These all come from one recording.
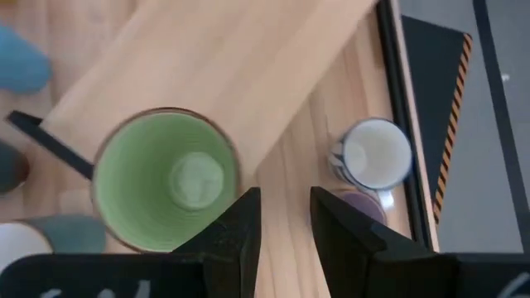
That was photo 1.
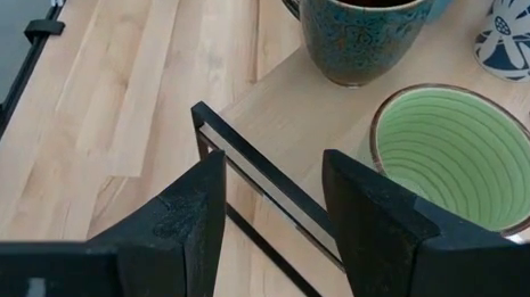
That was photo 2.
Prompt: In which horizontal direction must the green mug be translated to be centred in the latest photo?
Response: left

